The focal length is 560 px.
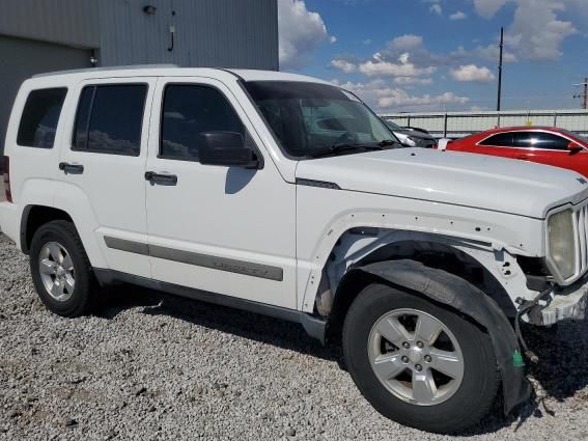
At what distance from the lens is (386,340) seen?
10.5 ft

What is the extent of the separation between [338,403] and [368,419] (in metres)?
0.25

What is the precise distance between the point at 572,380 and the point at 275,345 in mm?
2039

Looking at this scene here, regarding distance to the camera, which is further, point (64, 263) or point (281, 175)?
point (64, 263)

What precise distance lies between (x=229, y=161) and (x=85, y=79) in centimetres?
194

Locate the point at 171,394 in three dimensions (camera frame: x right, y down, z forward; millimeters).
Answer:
(-765, 1088, 3526)

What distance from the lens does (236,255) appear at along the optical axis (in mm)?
3624

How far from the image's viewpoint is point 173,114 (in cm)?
395

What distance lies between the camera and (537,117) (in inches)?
977

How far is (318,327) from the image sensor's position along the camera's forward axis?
3.38 metres

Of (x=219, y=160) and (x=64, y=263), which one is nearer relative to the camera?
(x=219, y=160)

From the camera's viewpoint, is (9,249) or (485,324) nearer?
(485,324)

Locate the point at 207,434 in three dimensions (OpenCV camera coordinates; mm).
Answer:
(-473, 1175, 3105)

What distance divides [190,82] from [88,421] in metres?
2.25

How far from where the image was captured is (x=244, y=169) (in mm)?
3509

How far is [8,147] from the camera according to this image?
5026 mm

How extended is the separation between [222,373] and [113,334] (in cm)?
117

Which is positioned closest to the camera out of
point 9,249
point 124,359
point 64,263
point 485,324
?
point 485,324

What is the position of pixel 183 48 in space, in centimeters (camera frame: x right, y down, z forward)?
(-416, -645, 2101)

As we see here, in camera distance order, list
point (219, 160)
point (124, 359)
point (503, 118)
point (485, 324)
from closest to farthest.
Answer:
point (485, 324) < point (219, 160) < point (124, 359) < point (503, 118)

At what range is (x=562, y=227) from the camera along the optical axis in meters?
2.97

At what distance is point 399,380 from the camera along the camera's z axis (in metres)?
3.19

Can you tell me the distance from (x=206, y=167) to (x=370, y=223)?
3.97ft
